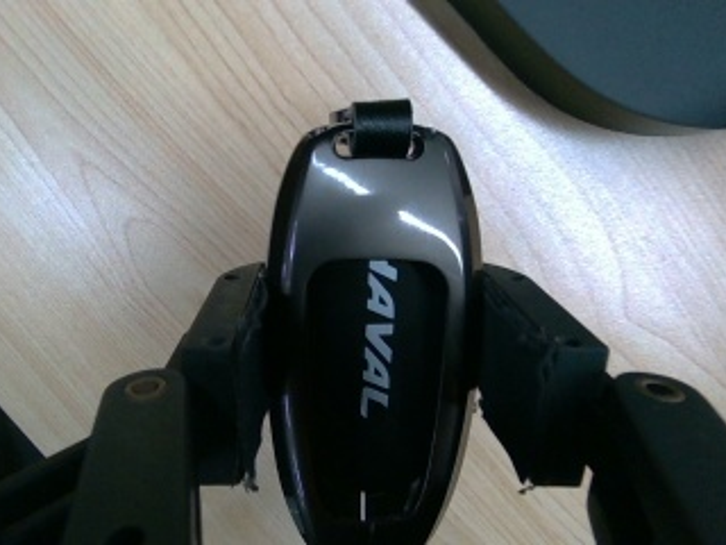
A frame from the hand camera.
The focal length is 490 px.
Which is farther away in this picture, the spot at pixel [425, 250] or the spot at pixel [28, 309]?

spot at pixel [28, 309]

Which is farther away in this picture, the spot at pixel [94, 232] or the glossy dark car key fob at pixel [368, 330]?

spot at pixel [94, 232]

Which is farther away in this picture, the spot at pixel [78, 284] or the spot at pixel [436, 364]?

spot at pixel [78, 284]

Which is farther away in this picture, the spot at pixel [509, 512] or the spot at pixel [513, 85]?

spot at pixel [509, 512]

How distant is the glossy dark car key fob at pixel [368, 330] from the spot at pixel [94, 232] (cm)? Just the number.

15.0

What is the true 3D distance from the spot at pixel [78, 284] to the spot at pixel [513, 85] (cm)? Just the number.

18.1

